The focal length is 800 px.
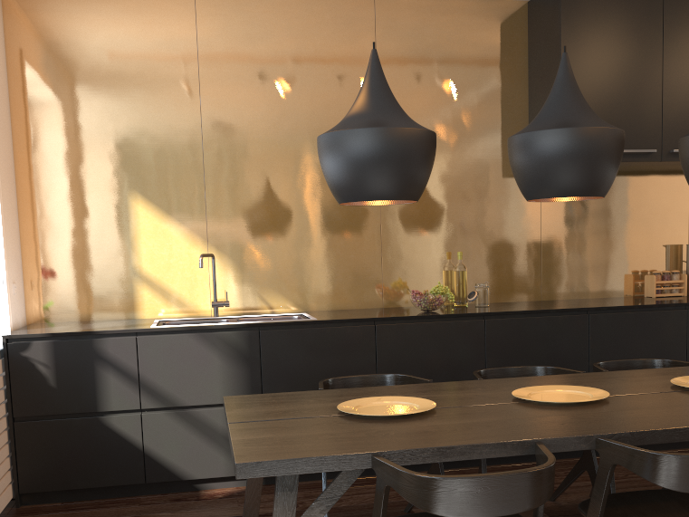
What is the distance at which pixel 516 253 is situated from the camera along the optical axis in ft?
17.2

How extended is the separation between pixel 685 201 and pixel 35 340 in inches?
165

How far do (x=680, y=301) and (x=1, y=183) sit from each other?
3.94m

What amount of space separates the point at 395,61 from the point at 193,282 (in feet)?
6.03

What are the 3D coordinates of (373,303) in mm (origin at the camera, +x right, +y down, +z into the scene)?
(184, 287, 5059)

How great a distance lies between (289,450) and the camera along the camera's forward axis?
89.8 inches

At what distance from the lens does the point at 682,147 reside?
3072mm

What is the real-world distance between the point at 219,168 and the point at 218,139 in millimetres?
169

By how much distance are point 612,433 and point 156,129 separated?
337 cm

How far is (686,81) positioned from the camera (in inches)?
194

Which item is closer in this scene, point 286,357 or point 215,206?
point 286,357

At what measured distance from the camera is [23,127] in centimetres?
469

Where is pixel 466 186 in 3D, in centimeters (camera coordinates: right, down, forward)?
(78, -46, 516)

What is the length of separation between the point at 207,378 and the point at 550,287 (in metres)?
2.39

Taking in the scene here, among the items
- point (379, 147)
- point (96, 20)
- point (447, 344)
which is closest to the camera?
point (379, 147)

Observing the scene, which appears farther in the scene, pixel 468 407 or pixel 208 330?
pixel 208 330

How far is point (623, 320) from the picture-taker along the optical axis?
4602 millimetres

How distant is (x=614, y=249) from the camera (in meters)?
5.35

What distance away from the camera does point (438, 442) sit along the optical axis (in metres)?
2.32

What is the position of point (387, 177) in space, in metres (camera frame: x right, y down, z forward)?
(0.14, -0.26, 2.64)

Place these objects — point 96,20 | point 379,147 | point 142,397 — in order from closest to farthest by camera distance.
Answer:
point 379,147 → point 142,397 → point 96,20

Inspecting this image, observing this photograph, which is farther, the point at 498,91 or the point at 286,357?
the point at 498,91

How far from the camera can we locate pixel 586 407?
2.74 m
